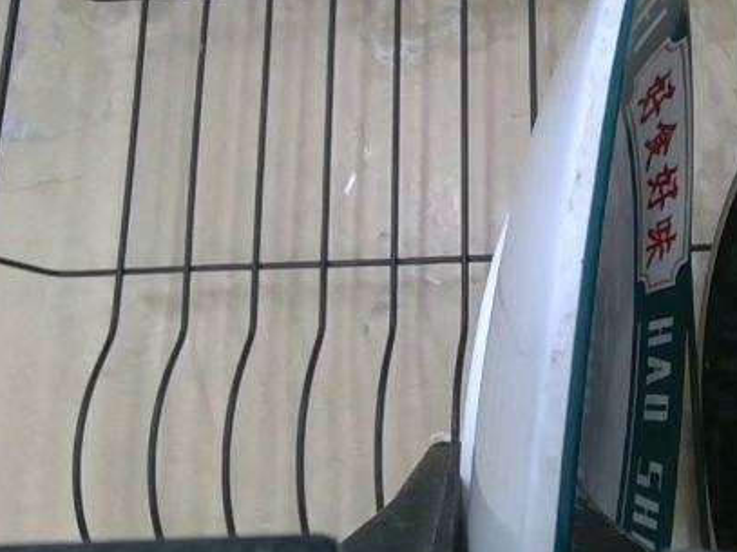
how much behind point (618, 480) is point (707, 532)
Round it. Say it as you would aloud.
Seven centimetres

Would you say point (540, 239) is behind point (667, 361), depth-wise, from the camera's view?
No

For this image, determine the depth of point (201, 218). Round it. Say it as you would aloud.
Thirty-four centimetres

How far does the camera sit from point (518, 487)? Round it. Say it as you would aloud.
Eight centimetres

